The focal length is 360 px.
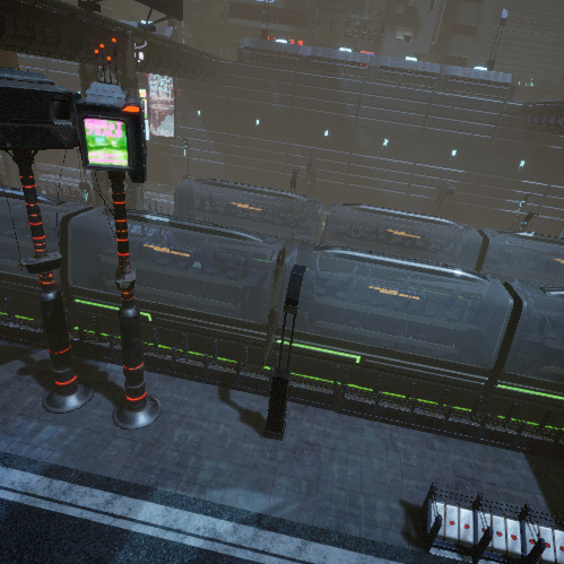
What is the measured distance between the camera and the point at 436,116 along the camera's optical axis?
30.1m

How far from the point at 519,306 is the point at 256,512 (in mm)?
10505

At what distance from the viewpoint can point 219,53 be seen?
43.4m

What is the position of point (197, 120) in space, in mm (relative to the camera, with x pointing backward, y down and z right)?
(-34933, -15617, -8002)

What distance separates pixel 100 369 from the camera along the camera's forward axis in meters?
14.0

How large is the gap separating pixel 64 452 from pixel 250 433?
17.1 feet

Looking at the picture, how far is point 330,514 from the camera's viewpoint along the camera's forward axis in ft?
32.3

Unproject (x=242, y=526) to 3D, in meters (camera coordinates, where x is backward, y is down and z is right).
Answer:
(-9.50, 6.15, -0.95)

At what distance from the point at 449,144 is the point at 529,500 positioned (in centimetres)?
2877

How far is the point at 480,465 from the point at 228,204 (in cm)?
1578

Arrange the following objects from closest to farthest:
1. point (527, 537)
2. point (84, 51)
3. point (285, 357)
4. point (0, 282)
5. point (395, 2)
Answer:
point (527, 537) < point (285, 357) < point (0, 282) < point (84, 51) < point (395, 2)

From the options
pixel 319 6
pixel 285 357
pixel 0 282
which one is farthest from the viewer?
pixel 319 6

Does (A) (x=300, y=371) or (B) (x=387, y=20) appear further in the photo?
(B) (x=387, y=20)

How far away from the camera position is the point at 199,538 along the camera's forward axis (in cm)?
920

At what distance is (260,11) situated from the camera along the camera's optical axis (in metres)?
38.0

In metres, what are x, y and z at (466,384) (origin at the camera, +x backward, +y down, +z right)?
(-13.07, 3.79, 6.87)

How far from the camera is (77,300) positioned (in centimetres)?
1516

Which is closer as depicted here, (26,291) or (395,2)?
(26,291)

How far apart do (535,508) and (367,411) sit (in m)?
5.43

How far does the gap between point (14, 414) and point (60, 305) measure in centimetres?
393

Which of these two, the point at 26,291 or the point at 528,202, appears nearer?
the point at 26,291

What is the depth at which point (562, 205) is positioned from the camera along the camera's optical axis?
3071 centimetres

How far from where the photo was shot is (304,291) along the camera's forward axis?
14344 mm
